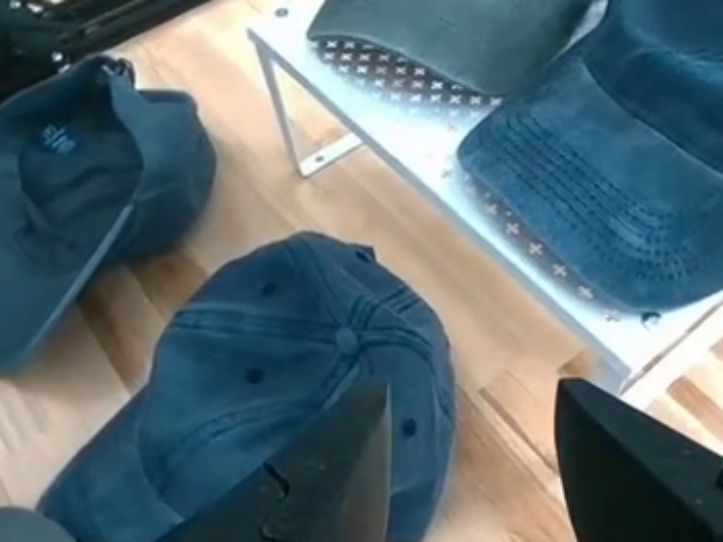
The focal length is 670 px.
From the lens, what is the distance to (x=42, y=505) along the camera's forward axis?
39.1 cm

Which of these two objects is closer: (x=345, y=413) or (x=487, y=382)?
(x=345, y=413)

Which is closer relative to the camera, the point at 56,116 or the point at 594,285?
the point at 594,285

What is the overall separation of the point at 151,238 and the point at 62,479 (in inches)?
6.62

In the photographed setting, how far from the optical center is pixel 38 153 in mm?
565

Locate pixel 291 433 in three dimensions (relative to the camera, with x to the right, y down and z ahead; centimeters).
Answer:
(-3.5, 8.4, 34.6)

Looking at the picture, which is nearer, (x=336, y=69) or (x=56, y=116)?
(x=336, y=69)

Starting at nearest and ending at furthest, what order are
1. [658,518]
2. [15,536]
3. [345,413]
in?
[658,518], [345,413], [15,536]

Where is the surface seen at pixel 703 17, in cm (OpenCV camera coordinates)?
(15.6, -11.5, 29.2)

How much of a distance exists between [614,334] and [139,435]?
10.50 inches

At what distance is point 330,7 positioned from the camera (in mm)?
385

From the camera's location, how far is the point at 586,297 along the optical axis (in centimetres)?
29.0

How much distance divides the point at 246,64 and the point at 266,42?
216 millimetres

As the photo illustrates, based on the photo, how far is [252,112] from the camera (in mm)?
592

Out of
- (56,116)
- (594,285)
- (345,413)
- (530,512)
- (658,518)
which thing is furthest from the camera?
(56,116)

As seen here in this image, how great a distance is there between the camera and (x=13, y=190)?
533 millimetres

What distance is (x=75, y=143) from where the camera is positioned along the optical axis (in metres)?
0.57

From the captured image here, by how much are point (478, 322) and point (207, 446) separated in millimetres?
194

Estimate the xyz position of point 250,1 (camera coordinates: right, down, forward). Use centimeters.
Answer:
(-10.9, -27.1, 68.6)

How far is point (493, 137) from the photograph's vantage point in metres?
0.32

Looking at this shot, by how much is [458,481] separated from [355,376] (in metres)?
0.10

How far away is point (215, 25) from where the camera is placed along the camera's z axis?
0.67 meters

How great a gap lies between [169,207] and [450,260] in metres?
0.20
